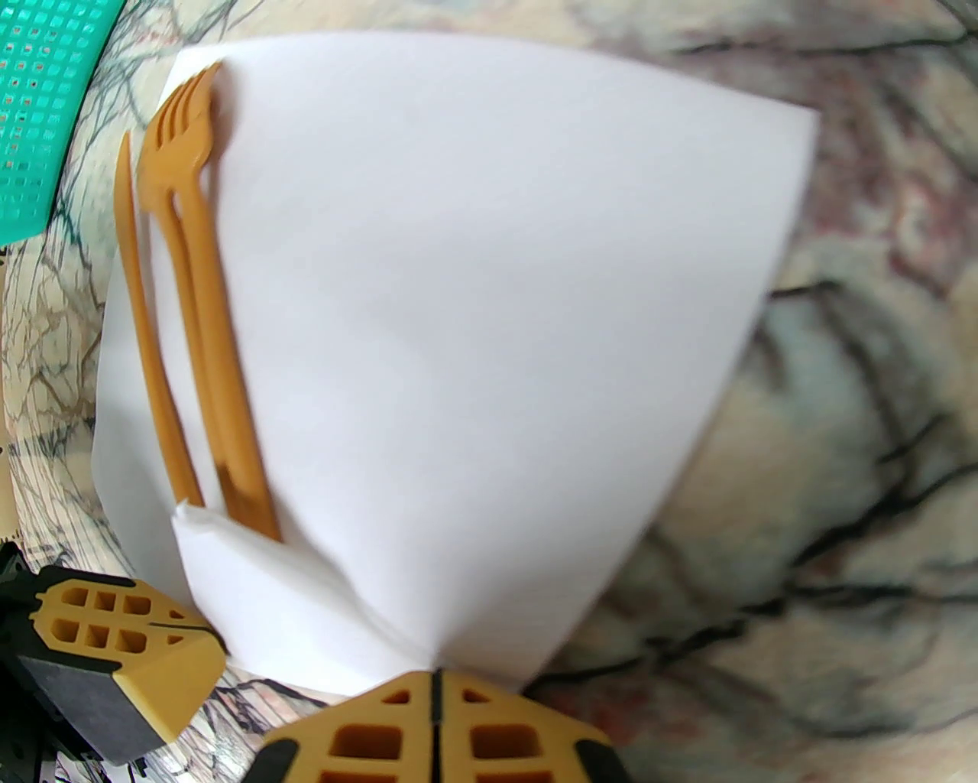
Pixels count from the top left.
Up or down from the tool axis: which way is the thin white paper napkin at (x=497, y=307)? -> up
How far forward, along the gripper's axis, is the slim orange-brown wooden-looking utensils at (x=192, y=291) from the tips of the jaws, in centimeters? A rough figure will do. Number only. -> 6
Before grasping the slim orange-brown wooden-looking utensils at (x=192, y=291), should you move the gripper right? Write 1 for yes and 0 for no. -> 0
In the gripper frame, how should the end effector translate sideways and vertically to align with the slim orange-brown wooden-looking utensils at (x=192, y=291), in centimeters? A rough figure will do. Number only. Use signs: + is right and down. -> (-7, -5)
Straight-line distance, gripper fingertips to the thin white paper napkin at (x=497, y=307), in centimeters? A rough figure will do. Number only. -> 6
